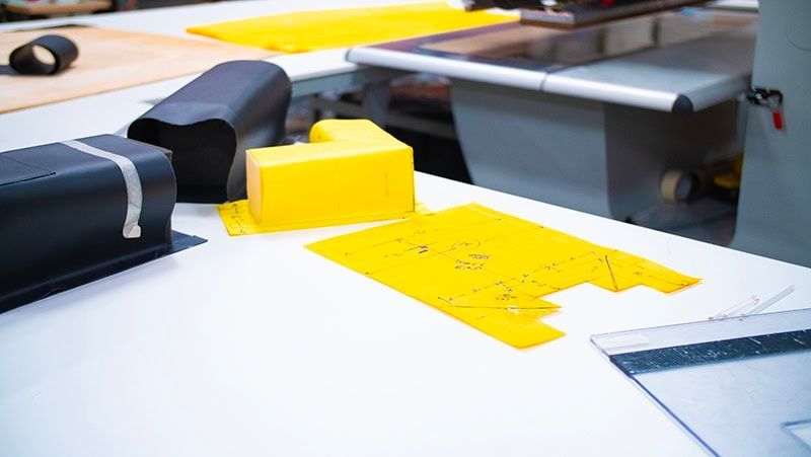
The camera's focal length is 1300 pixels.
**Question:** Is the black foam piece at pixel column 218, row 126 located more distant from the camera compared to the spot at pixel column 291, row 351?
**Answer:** Yes

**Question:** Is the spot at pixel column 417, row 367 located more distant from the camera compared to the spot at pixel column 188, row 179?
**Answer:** No

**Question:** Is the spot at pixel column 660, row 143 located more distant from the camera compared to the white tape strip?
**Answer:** Yes

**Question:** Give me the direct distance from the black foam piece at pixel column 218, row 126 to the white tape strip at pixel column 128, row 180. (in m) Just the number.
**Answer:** 0.20

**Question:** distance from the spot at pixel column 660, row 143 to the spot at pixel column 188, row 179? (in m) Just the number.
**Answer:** 0.90

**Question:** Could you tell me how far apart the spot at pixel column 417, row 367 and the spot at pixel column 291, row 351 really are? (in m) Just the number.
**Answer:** 0.12

